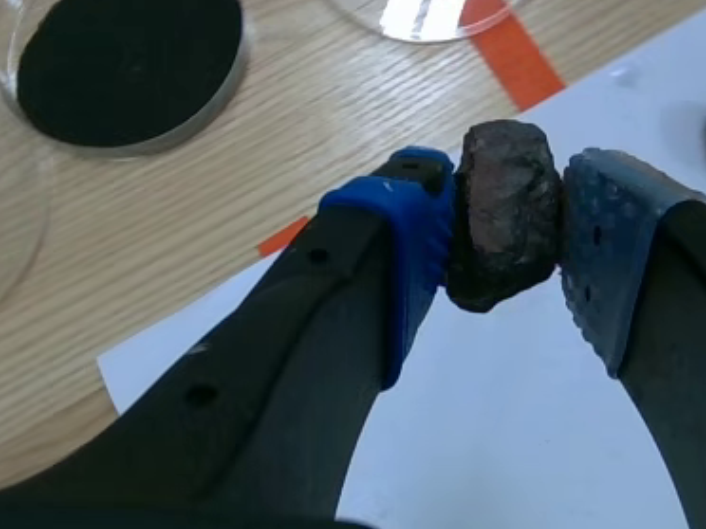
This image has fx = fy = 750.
How far back from the lens is the mineral (centimeters)? Leave out the unit. -> 12.9
I need the width of the mineral. In centimeters, please. Leave out the unit. -> 1.8
real length of the mineral (centimeters)? Leave out the unit. -> 3.4
